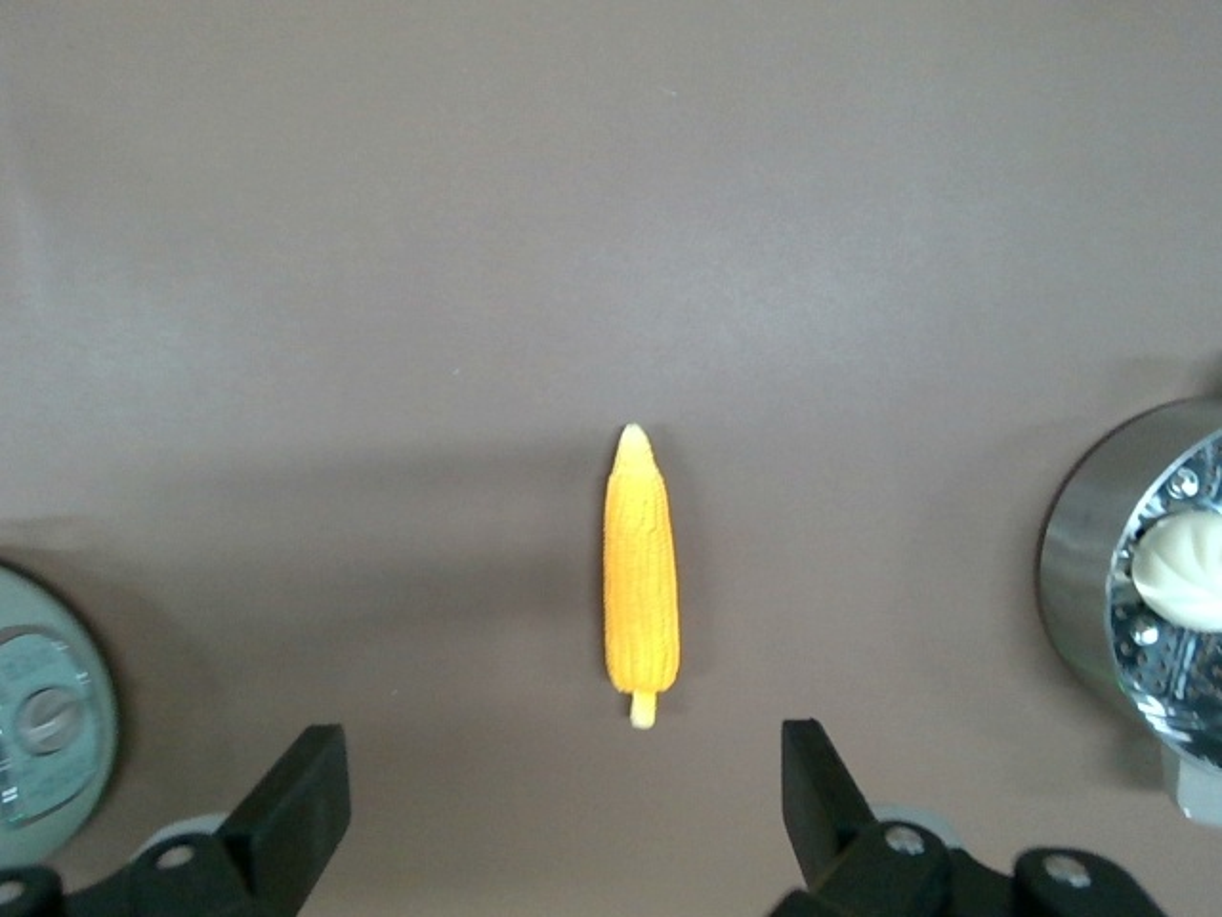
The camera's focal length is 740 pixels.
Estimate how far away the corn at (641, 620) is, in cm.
52.1
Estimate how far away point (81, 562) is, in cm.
54.1
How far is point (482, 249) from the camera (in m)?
0.500
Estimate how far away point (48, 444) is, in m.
0.530
